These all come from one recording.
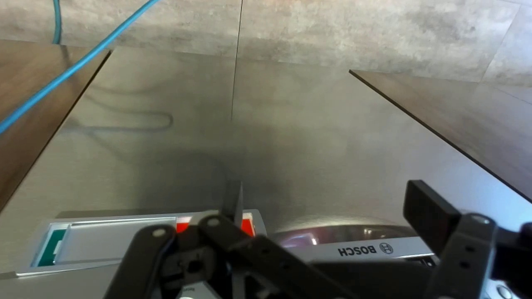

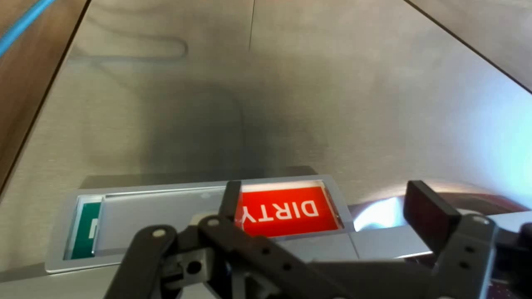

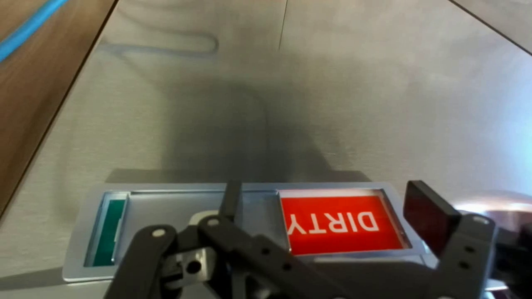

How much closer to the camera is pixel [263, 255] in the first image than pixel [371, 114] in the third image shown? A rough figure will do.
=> 17 cm
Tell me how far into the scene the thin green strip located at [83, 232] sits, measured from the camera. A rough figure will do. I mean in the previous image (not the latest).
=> 17 cm
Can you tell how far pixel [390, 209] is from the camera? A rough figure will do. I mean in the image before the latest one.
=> 23 cm
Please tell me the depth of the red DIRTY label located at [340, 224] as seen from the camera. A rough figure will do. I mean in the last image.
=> 17 cm
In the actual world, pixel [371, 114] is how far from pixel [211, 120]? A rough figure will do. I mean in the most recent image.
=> 14 cm
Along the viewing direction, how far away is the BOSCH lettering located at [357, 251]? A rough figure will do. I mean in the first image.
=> 26 cm
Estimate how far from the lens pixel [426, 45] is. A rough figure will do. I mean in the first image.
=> 99 cm
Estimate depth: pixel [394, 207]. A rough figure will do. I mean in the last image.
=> 18 cm
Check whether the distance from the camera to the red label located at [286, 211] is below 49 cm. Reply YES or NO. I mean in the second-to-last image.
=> YES
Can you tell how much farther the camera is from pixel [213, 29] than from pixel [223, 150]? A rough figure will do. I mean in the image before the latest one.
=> 15 cm
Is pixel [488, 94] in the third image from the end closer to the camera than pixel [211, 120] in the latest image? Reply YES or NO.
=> NO
